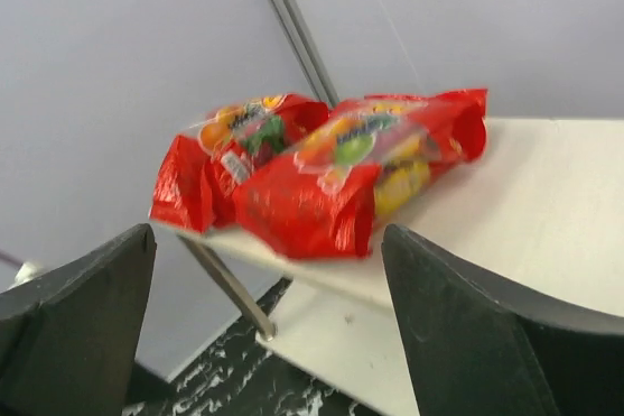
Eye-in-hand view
> how far sideways is the red bag at (316, 203) from the tool tip
In centimeters, please.
3.3 centimetres right
> How much approach distance remains between the fingertips and the red bag at (316, 203) in centimeters?
About 9.0 centimetres
